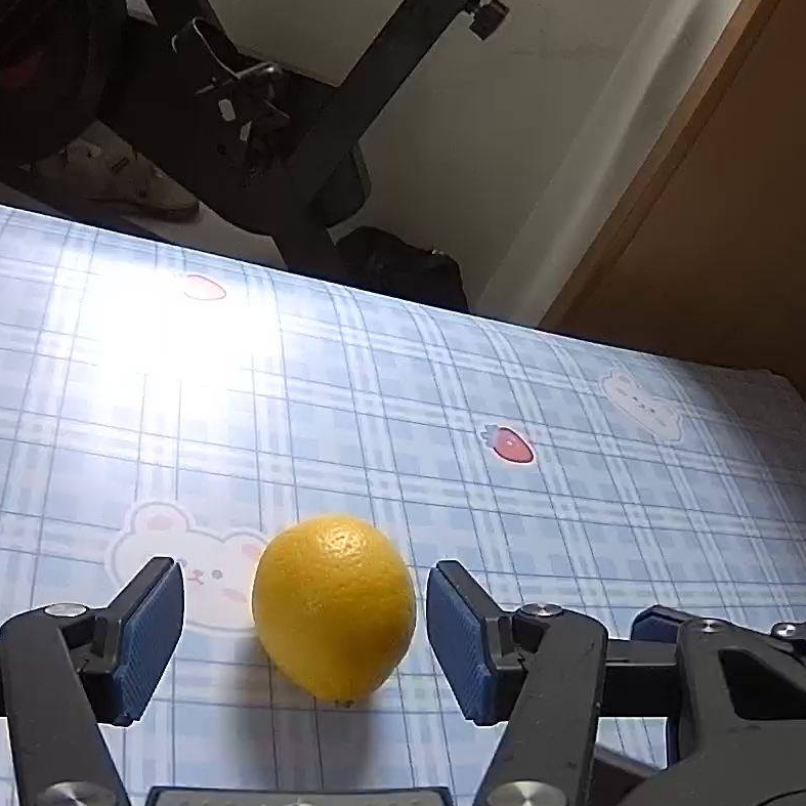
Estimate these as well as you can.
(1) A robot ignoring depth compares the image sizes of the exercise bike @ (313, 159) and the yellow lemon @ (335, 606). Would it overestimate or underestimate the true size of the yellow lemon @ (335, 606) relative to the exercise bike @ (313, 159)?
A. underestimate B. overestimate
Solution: B
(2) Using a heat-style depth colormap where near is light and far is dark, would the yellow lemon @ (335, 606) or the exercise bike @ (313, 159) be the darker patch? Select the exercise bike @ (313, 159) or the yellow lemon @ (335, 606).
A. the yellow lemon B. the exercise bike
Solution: B
